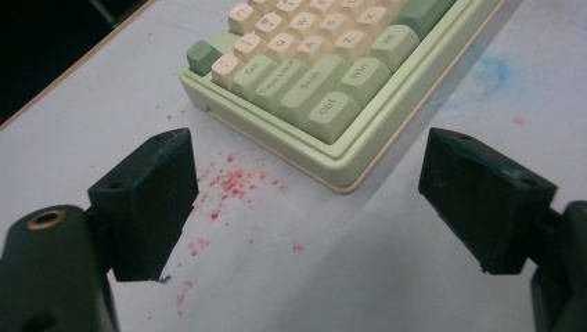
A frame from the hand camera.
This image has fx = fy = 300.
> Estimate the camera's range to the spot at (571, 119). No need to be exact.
12 cm.
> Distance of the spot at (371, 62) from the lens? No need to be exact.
14 cm.
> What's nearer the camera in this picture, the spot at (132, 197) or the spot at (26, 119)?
The spot at (132, 197).
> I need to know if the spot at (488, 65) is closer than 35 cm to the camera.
Yes.
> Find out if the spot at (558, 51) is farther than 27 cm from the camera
No.
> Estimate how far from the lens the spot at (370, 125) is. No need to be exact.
13 cm.
